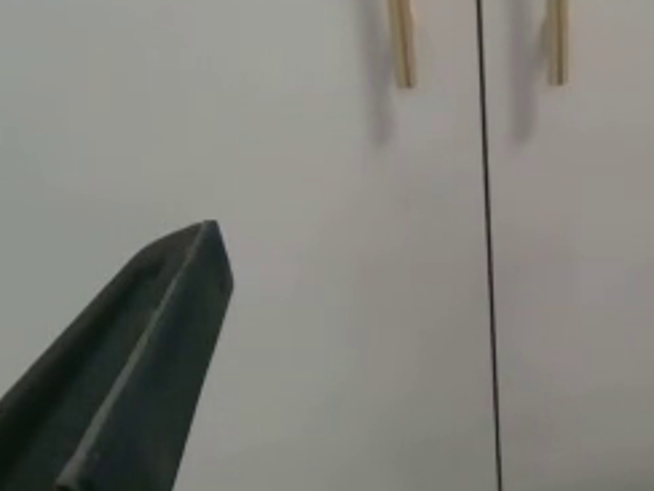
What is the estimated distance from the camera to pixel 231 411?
24.95 inches

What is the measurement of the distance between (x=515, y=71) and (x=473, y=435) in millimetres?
275

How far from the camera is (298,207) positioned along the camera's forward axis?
0.537 meters

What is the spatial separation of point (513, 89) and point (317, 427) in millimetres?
288

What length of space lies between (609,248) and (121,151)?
293mm

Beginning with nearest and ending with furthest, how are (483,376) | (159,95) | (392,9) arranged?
(392,9)
(159,95)
(483,376)

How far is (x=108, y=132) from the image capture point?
529 millimetres

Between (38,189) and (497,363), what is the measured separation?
303mm

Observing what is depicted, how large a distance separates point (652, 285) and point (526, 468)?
7.19 inches

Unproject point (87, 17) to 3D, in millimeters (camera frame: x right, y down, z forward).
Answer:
(-121, -118, 494)

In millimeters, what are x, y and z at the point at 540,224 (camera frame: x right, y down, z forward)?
(129, -13, 519)

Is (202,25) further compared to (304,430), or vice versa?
(304,430)

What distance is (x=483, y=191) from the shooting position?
51.3cm

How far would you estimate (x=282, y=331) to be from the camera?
59.0 centimetres

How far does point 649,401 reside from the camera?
1.905 feet

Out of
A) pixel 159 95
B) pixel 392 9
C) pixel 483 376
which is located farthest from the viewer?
pixel 483 376

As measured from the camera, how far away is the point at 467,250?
0.537 meters

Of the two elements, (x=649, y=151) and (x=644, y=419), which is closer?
(x=649, y=151)

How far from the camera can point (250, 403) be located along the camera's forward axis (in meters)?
0.627

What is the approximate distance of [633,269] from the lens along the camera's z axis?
526mm

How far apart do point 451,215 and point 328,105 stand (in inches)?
3.84

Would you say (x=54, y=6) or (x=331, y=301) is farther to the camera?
(x=331, y=301)

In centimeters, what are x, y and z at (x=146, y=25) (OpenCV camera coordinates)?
(-9.1, -11.5, 49.1)
